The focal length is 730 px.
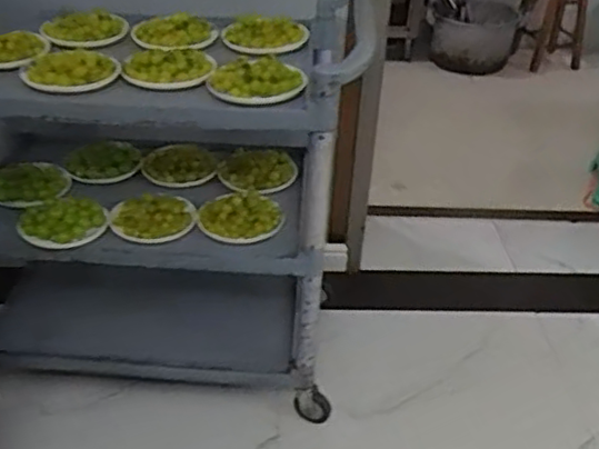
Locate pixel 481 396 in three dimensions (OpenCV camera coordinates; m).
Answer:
(0.481, 0.454, 1.947)

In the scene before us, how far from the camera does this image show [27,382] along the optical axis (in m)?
1.823

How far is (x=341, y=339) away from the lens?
6.870 feet

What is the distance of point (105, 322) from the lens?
6.249ft

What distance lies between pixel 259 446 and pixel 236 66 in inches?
37.09

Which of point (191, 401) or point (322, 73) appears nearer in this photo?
point (322, 73)

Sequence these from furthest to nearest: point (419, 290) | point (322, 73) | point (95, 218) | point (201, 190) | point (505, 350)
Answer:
1. point (419, 290)
2. point (505, 350)
3. point (201, 190)
4. point (95, 218)
5. point (322, 73)

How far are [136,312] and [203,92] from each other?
28.75 inches

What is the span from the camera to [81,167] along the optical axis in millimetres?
1812

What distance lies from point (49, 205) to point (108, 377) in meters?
0.476

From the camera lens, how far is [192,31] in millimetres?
1637

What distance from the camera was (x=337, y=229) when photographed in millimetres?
2281

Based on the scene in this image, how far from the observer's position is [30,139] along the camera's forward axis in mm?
1852

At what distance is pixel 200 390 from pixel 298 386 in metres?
0.258

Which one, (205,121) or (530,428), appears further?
(530,428)

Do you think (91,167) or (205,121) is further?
(91,167)

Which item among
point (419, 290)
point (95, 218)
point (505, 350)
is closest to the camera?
point (95, 218)

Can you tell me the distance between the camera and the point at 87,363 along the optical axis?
1.806 meters

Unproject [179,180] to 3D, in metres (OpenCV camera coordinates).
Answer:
(-0.299, -0.110, 1.806)

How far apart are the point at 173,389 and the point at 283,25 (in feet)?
3.095

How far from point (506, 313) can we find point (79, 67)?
142.8cm

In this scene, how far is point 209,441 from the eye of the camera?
1.839 m

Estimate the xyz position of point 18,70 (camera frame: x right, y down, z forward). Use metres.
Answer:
(-0.577, -0.316, 1.473)
